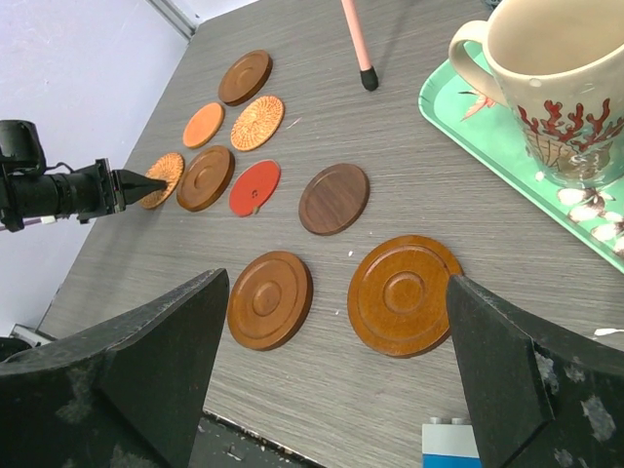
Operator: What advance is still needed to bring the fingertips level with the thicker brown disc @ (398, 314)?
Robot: approximately 0.098 metres
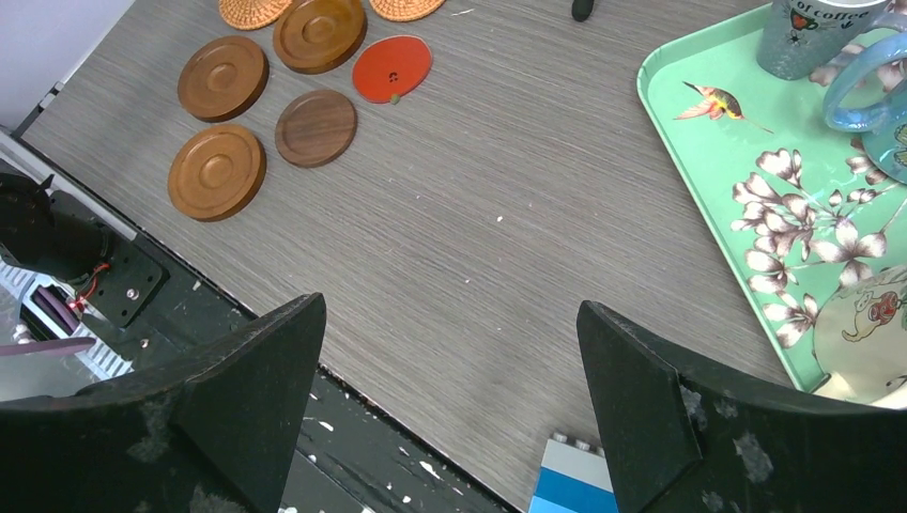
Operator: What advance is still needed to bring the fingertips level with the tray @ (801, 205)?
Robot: approximately 0.177 metres
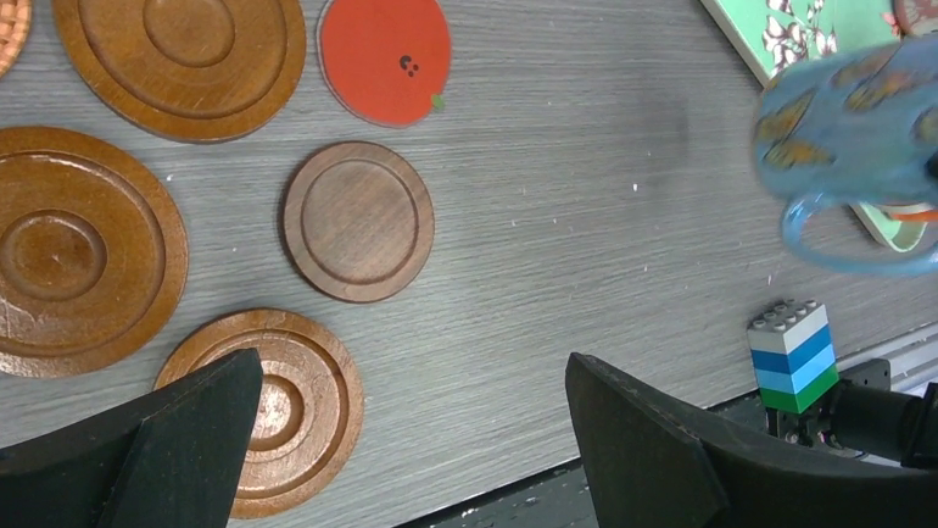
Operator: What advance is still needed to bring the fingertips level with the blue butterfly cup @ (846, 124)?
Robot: approximately 0.169 metres
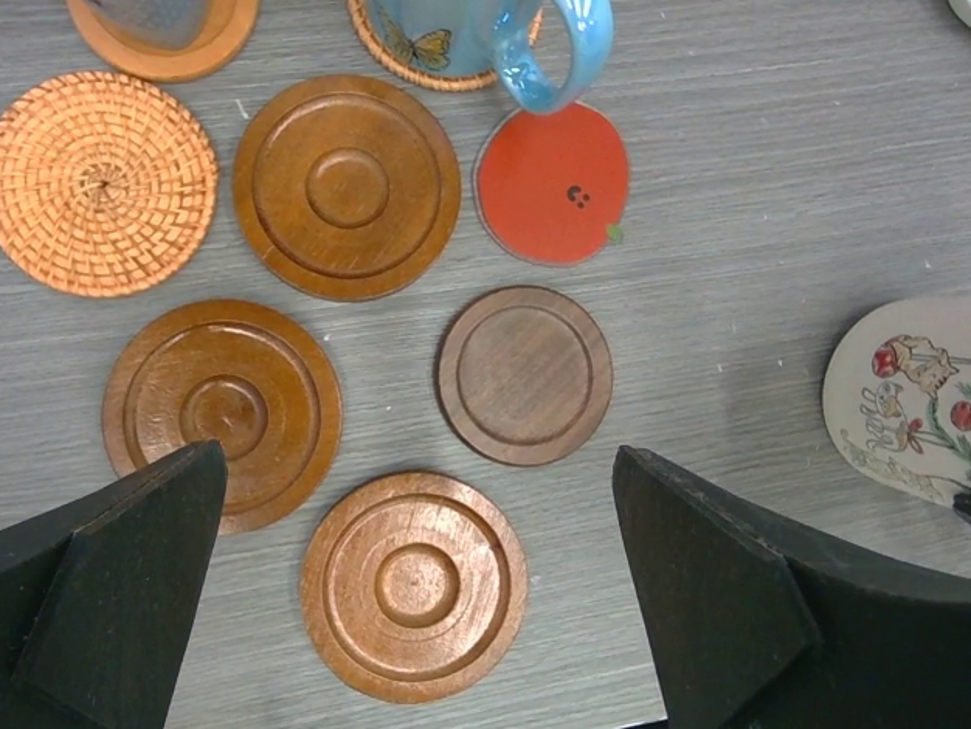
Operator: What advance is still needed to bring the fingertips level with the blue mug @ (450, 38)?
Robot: approximately 0.219 metres
